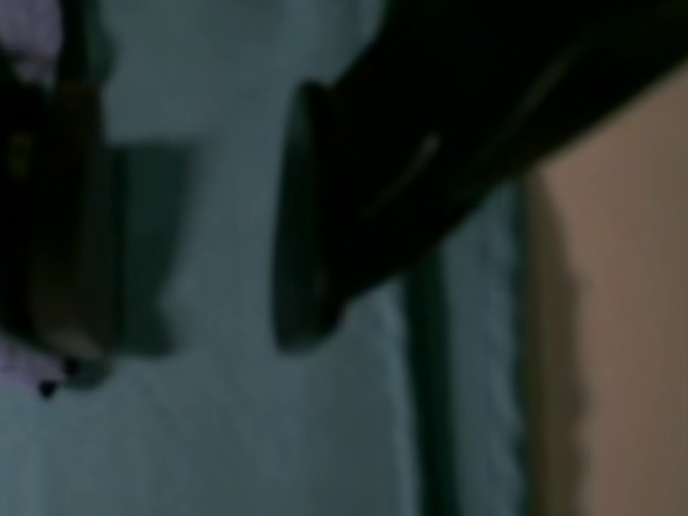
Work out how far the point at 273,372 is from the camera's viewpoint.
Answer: ~0.206 metres
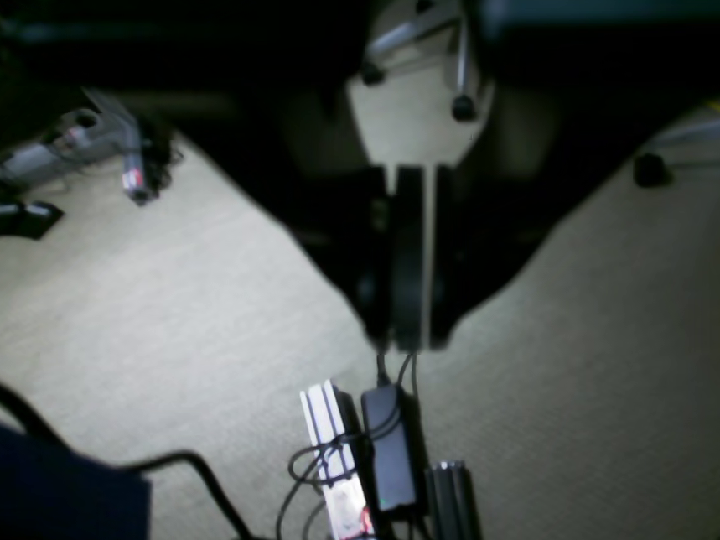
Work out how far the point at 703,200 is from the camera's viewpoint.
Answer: ~0.870 metres
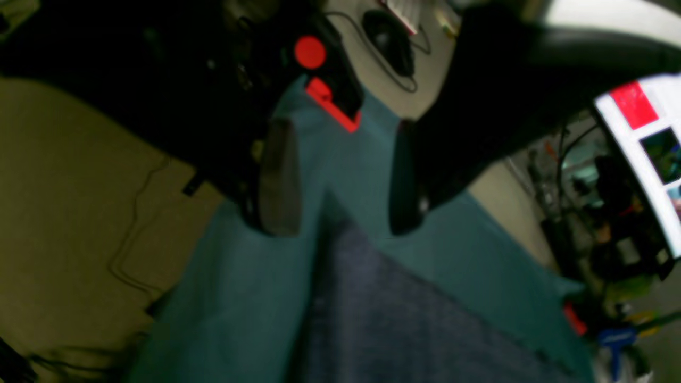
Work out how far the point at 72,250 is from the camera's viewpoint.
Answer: ~0.636 metres
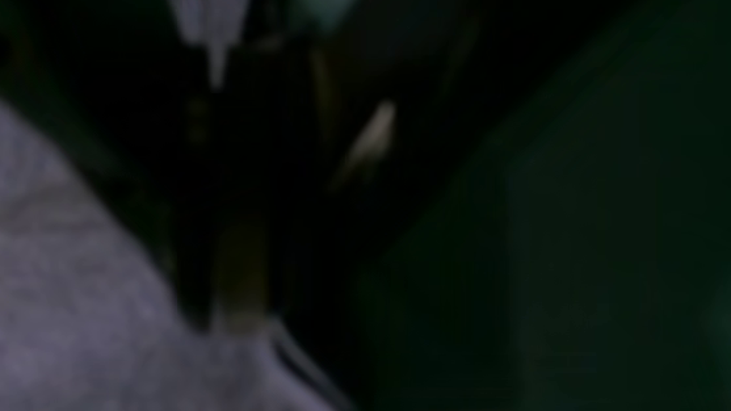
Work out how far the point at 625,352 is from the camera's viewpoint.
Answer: ~0.100 metres
